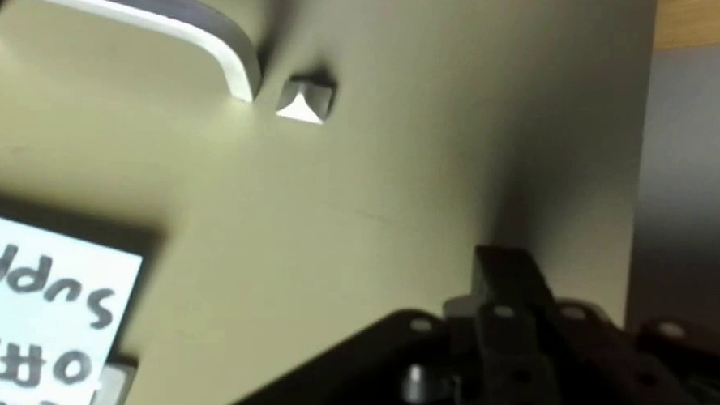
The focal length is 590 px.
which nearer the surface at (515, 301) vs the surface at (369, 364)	surface at (369, 364)
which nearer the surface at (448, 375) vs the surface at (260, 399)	surface at (260, 399)
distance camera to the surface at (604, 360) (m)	0.100
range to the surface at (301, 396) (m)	0.097
